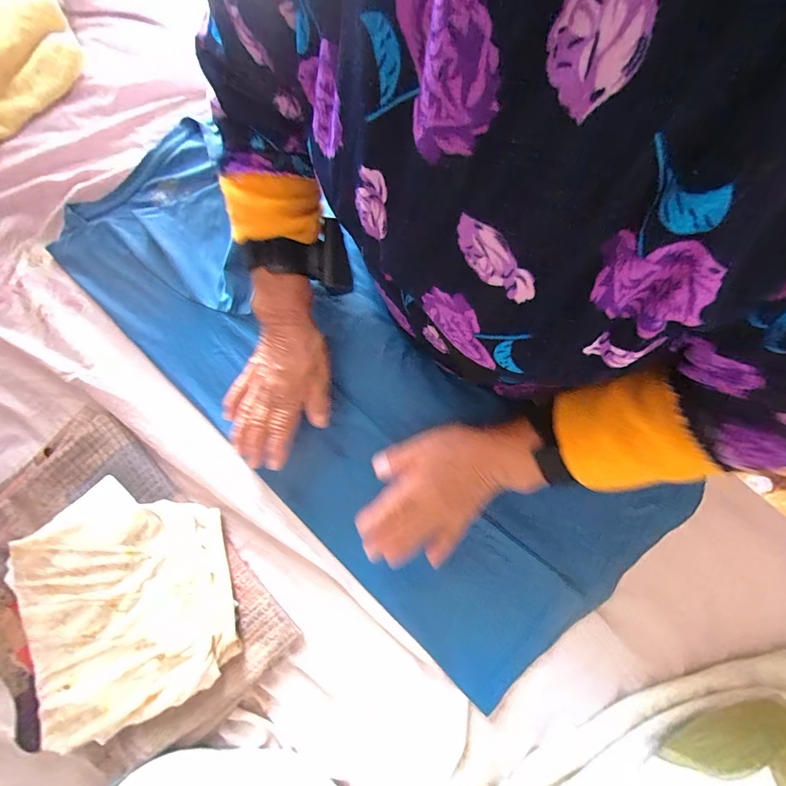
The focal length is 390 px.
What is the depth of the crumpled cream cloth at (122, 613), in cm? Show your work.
Opposite edges: (99, 480), (152, 719)
Real size ≈ 23.8 cm
Apparent size = √((152 - 99)² + (719 - 480)²) = 245 px
Depth = focal length · real size / apparent size = 390 · 23.8 / 245 = 37.9 cm
